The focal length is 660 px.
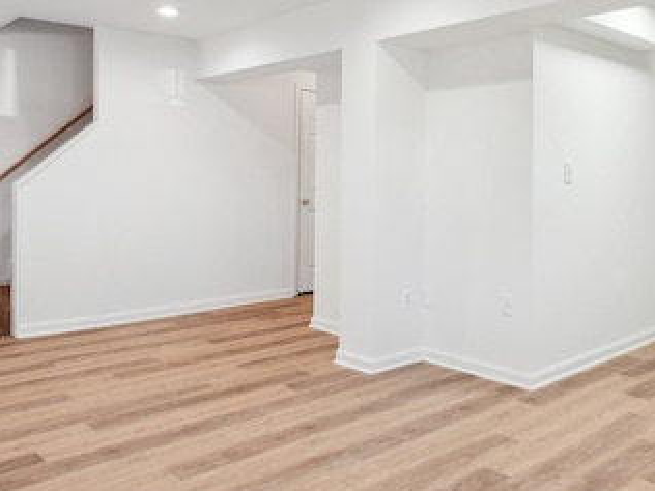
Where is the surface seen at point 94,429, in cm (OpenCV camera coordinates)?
(-110, 87, 353)

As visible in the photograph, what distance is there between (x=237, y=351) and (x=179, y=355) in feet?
1.26

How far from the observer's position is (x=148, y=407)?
3.83m

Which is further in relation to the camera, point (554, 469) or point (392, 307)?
point (392, 307)

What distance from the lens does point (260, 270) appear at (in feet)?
21.9

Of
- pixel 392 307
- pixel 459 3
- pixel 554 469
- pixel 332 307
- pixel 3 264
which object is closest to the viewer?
pixel 554 469

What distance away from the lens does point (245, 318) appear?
6014 millimetres

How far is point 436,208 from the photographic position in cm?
436

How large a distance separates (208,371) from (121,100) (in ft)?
8.61

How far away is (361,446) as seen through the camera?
315 centimetres

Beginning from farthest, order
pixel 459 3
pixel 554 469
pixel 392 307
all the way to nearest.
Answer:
pixel 392 307
pixel 459 3
pixel 554 469

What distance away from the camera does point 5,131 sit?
630 centimetres

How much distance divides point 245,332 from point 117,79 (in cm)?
237

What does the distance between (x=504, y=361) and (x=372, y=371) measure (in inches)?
32.6

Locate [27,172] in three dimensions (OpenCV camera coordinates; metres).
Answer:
(-2.41, -0.62, 5.84)

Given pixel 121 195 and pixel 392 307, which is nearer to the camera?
pixel 392 307

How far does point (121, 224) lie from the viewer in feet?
19.4

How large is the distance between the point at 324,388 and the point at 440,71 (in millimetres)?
2122

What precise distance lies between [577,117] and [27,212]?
4.18 meters

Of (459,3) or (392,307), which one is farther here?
(392,307)

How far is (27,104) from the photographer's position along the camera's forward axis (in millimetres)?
6360

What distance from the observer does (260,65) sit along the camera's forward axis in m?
5.25

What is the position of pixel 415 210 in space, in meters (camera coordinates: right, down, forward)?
(0.60, -0.24, 4.39)
